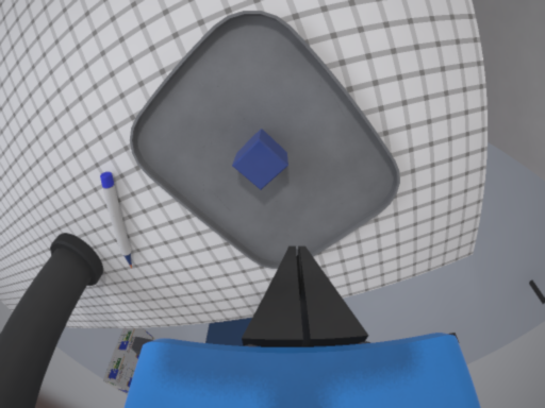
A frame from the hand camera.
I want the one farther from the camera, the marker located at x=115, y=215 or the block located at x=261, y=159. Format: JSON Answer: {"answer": "marker"}
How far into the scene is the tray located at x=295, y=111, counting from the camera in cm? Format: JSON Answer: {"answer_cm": 19.9}
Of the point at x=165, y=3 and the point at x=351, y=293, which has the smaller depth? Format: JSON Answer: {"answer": "point at x=165, y=3"}
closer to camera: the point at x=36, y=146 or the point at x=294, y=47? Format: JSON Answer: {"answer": "point at x=294, y=47"}
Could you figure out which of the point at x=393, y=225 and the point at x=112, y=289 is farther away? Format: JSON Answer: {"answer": "point at x=112, y=289"}
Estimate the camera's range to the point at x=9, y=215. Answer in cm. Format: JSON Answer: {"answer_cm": 27.0}
